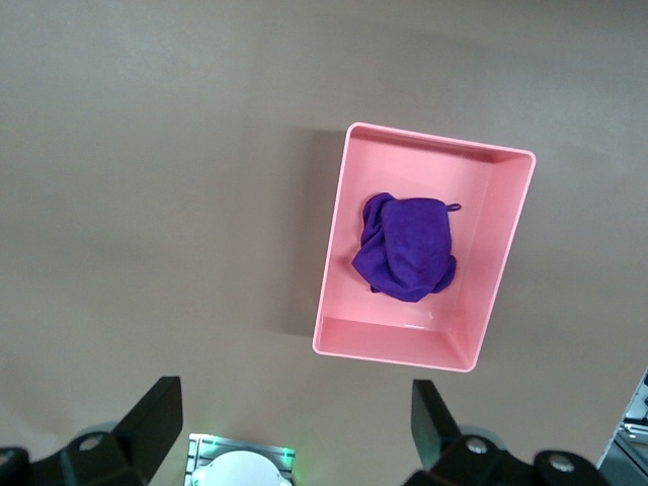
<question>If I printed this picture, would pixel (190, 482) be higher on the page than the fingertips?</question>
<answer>No.</answer>
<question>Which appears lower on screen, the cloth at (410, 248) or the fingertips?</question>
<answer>The fingertips are lower in the picture.</answer>
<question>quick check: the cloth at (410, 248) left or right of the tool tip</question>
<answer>From what I can see, right.</answer>
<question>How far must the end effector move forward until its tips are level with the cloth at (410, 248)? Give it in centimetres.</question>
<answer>The cloth at (410, 248) is 42.1 centimetres ahead.</answer>
